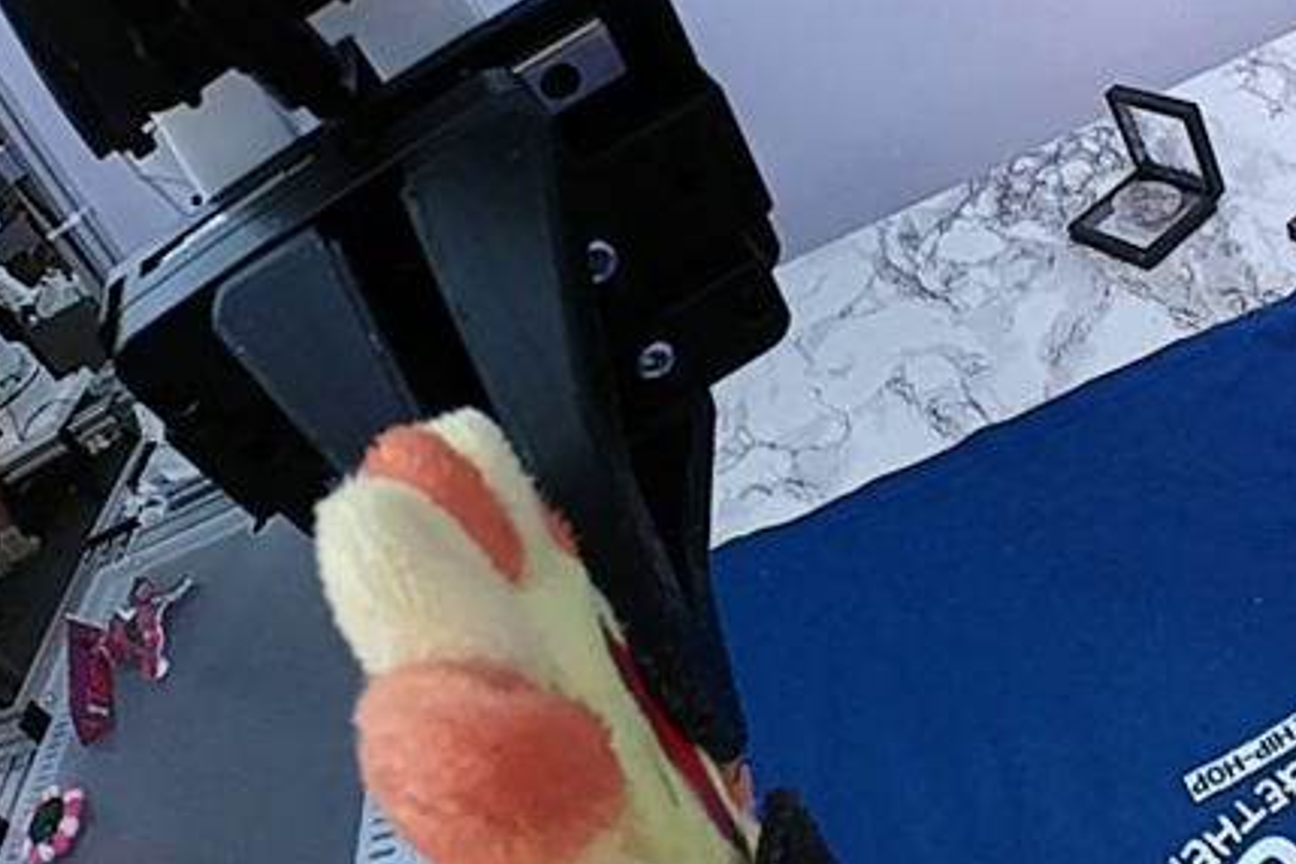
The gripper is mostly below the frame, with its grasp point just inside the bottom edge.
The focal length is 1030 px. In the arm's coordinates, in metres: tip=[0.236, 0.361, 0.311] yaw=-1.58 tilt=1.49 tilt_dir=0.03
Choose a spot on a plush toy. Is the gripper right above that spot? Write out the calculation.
Plush toy: pixel (521, 753)
Spot straight below the gripper: (673, 836)
Error right in the image ≈ 0.012 m (measured parallel to the ground, though from here the point appears left of the landing spot)
Error up in the image ≈ -0.022 m (measured parallel to the ground, though from here the point appears above the landing spot)
Image right, in the arm's axes = (cos(yaw), sin(yaw)) = (cos(-1.58), sin(-1.58)) = (-0.009, -1.000)
Image up, in the arm's axes = (-sin(yaw), cos(yaw)) = (1.000, -0.009)
Move = error right × image right + error up × image up = 0.012 × (-0.009, -1.000) + (-0.022) × (1.000, -0.009) = (-0.022, -0.012) m
Goal = tip + move = (0.236, 0.361) + (-0.022, -0.012) = (0.214, 0.349) m
Length of the move = √((-0.022)² + (-0.012)²) = 0.025 m
Lined up (within 0.02 m)? 0.025 ≥ 0.02, so no
